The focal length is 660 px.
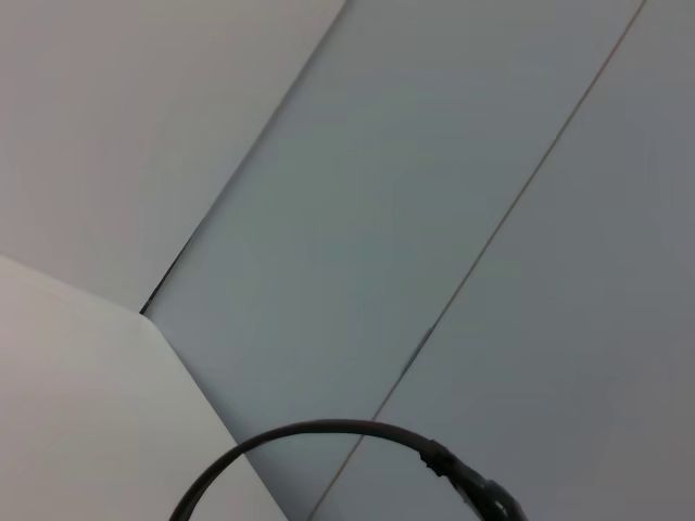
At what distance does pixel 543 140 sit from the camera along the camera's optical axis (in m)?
0.564

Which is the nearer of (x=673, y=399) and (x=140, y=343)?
(x=673, y=399)

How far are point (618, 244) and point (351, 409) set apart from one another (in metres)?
0.267

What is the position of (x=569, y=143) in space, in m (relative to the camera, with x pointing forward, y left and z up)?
(0.546, -0.177, 0.098)

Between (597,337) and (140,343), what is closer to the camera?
(597,337)

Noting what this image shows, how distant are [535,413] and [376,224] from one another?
253mm

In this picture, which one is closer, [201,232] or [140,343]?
[140,343]

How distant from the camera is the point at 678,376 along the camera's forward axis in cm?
42.7

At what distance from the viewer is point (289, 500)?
1.973 ft

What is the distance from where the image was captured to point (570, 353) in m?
0.481

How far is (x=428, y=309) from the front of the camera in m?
0.579

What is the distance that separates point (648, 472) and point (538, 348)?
0.115 meters

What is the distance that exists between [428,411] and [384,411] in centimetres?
4.5

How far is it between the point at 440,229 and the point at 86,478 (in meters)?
0.349

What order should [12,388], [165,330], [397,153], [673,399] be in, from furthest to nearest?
[165,330] → [397,153] → [12,388] → [673,399]

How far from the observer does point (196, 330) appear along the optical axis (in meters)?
0.776

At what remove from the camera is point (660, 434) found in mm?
421

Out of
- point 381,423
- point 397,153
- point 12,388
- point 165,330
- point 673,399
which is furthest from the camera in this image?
point 165,330

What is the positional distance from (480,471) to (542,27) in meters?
0.395

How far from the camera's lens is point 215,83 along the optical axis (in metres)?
0.770

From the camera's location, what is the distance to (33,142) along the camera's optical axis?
70.2 centimetres

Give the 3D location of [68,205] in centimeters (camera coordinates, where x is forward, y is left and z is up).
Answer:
(74.7, 32.2, 6.4)

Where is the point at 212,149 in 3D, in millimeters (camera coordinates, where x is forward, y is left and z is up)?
(802, 173, 137)
